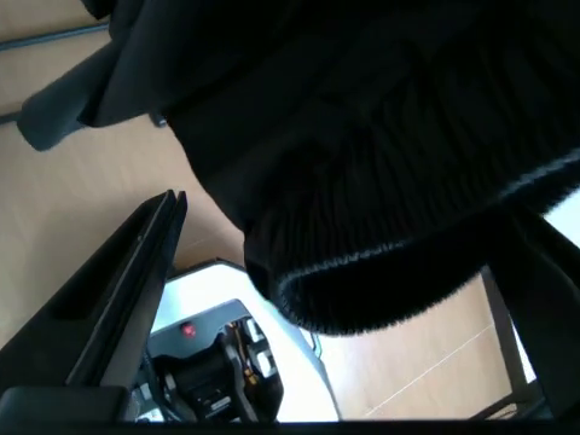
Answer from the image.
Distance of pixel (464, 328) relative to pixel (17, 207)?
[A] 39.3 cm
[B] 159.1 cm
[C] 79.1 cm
[B] 159.1 cm
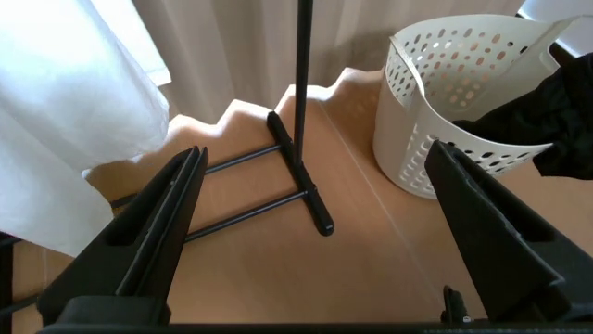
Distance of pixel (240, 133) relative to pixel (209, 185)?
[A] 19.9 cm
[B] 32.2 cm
[A] 19.9 cm
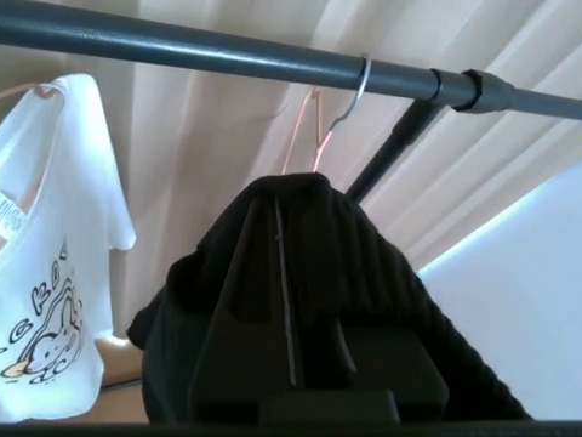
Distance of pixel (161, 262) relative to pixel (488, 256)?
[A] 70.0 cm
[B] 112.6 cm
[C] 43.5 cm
[B] 112.6 cm
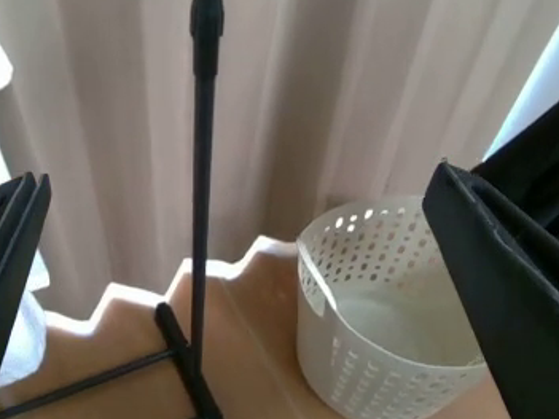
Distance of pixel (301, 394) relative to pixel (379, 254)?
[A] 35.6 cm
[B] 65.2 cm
[A] 35.6 cm
